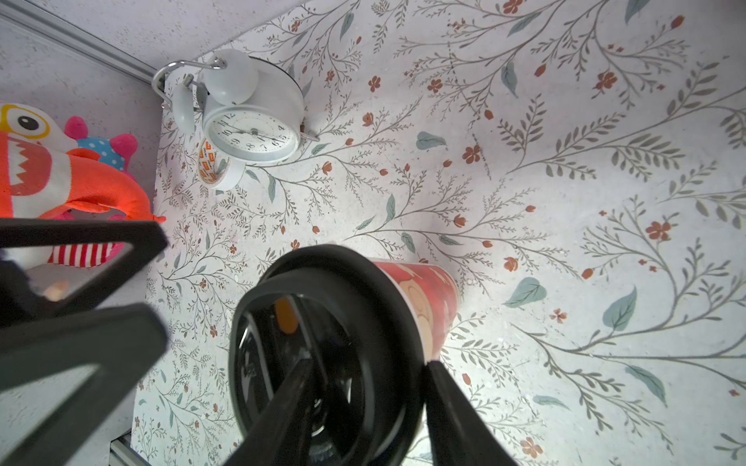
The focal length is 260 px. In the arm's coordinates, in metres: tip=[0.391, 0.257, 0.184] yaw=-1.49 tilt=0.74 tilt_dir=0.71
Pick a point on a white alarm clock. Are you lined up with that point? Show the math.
White alarm clock: at (250, 98)
Spot straight below the gripper: (371, 376)
Gap right in the image ≈ -0.171 m
Gap up in the image ≈ 0.185 m
Image right, in the arm's axes = (cos(yaw), sin(yaw)) = (cos(-1.49), sin(-1.49)) = (0.081, -0.997)
Image up, in the arm's axes = (-sin(yaw), cos(yaw)) = (0.997, 0.081)
Move = gap right × image right + gap up × image up = -0.171 × (0.081, -0.997) + 0.185 × (0.997, 0.081) = (0.171, 0.185) m
New position = tip + move = (0.391, 0.257) + (0.171, 0.185) = (0.562, 0.442) m
Length of the move = √(0.171² + 0.185²) = 0.252 m
Lined up (within 0.02 m)? 0.252 ≥ 0.02, so no
